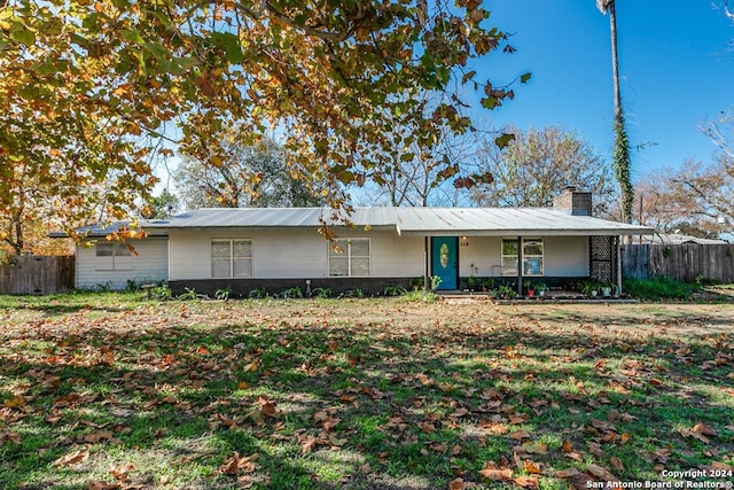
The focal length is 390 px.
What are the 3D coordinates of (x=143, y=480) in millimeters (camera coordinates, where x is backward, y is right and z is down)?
(-2537, -1468, 1547)

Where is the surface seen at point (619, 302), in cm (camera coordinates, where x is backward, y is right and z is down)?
(-1244, 816, 185)

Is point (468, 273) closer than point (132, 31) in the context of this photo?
No

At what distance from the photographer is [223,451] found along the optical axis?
2889 millimetres

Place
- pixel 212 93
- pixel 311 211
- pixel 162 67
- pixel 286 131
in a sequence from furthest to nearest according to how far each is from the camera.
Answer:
1. pixel 311 211
2. pixel 286 131
3. pixel 212 93
4. pixel 162 67

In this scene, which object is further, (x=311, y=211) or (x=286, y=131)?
(x=311, y=211)

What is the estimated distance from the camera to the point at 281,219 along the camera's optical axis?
14.5 meters

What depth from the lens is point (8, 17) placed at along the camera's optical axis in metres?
2.82

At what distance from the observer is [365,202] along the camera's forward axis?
27781mm

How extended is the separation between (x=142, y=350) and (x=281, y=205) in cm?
2183

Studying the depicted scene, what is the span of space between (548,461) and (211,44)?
13.3 feet

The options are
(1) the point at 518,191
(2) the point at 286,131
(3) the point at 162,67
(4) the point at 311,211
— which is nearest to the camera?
(3) the point at 162,67

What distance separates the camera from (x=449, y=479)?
256 centimetres

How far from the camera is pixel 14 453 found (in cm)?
289

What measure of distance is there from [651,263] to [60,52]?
791 inches

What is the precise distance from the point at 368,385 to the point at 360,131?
2927 mm

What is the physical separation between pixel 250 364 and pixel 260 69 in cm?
375

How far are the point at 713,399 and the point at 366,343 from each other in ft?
14.0

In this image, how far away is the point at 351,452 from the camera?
2883 mm

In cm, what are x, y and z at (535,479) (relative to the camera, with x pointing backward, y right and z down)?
(-252, 110, 153)

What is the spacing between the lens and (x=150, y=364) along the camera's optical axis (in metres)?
5.17

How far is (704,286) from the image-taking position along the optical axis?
53.0ft

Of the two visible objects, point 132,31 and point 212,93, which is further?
point 212,93
